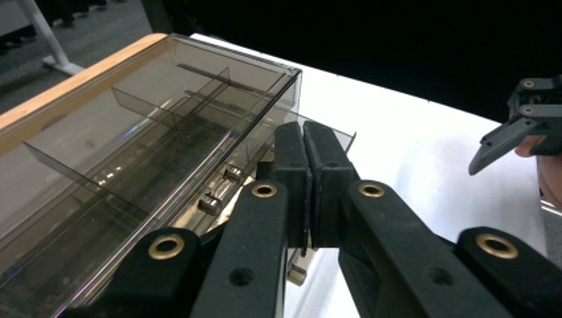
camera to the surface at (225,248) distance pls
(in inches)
The surface at (225,248) sits about 2.3 inches away.
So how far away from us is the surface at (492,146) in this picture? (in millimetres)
It's 175 millimetres away.
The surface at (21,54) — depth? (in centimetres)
The camera is 162.2 centimetres from the surface at (21,54).
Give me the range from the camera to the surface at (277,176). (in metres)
Estimated at 0.086 metres.
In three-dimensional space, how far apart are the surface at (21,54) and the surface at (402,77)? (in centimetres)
About 206.6 centimetres apart.
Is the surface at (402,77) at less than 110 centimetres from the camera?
Yes
